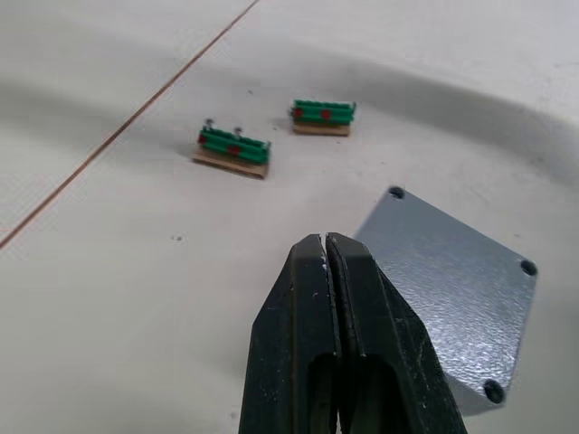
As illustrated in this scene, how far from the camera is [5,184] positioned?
0.222 m

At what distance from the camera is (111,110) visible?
0.270 meters

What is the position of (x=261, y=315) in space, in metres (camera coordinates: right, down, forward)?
(-0.006, 0.019, 0.068)

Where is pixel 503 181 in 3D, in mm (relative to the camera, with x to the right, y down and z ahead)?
(162, -26, 270)

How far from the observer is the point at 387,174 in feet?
0.851

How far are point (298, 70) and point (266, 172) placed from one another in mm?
132

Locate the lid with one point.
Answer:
(451, 288)

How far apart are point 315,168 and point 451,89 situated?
0.175 meters

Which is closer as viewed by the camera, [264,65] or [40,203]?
[40,203]

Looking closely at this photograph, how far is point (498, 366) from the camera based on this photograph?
0.131 meters

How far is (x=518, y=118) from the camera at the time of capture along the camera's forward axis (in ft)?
1.043

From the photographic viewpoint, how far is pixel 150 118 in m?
0.268

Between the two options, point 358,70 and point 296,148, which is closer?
point 296,148

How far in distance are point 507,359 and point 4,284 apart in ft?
0.786

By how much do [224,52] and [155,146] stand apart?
133 mm

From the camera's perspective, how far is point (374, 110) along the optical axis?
0.300 meters

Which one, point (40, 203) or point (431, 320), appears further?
point (40, 203)

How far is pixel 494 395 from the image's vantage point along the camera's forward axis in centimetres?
12.7
